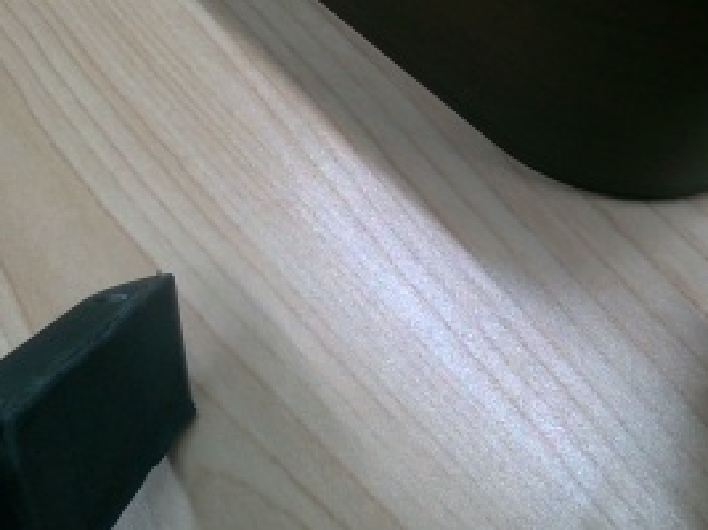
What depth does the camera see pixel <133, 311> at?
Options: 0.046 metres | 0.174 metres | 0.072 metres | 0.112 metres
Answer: 0.072 metres
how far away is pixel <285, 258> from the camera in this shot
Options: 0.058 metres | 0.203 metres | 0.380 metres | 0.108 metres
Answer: 0.108 metres
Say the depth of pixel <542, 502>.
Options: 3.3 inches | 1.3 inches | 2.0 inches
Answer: 3.3 inches
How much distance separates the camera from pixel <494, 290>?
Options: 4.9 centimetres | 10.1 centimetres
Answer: 10.1 centimetres
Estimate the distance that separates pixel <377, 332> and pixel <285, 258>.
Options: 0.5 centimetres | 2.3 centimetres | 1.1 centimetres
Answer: 2.3 centimetres
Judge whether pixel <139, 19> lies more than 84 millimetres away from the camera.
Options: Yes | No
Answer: Yes
